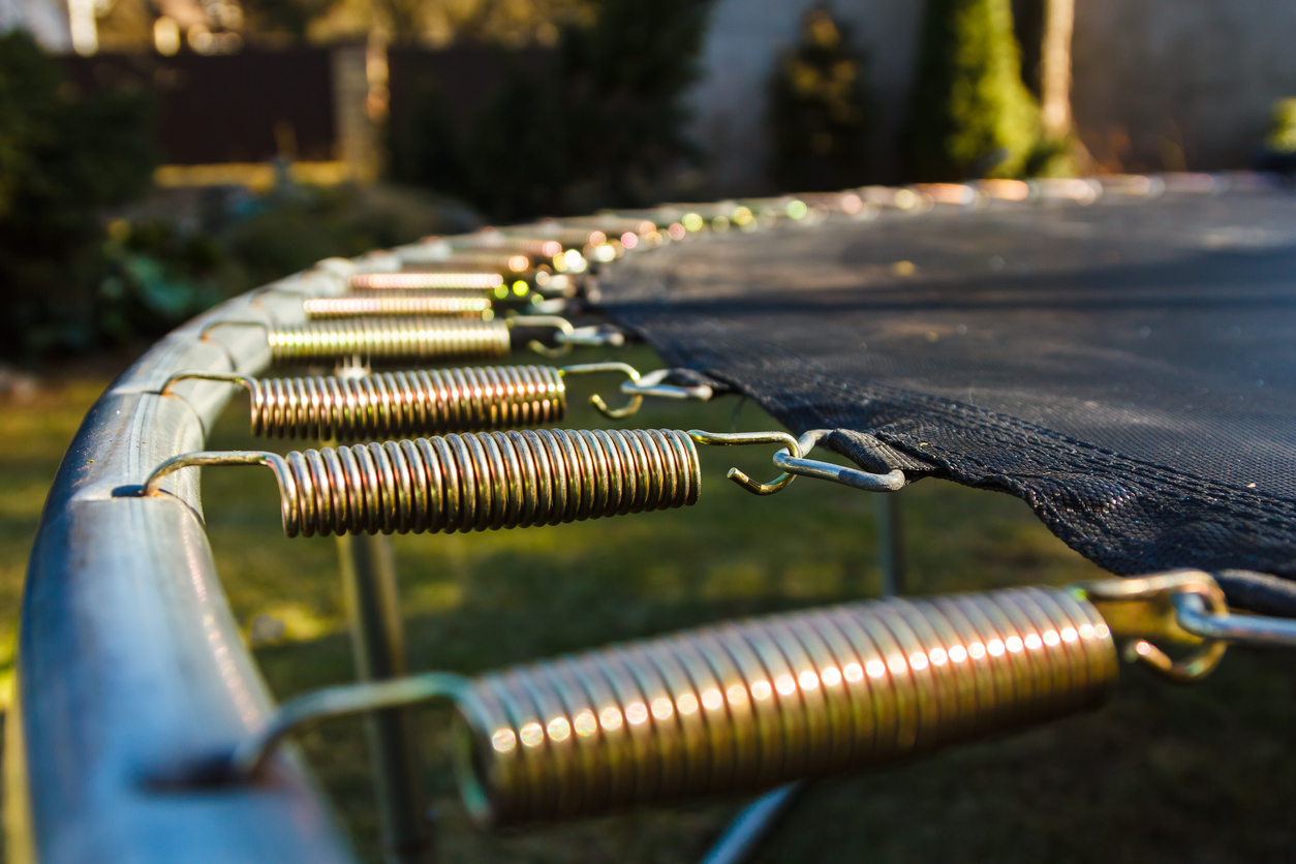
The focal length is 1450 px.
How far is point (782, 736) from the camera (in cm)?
20.6
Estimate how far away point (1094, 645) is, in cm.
22.2
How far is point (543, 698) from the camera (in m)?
0.203
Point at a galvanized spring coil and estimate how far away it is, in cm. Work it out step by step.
Location: (773, 702)
Edges: (457, 760), (1110, 640)
Size in the image = sqrt((1110 - 457)**2 + (760 - 640)**2) = 664 px
True size ~ 9.5 cm
Depth = focal length * true size / size in the image = 1450 * 9.5 / 664 = 20.7 cm
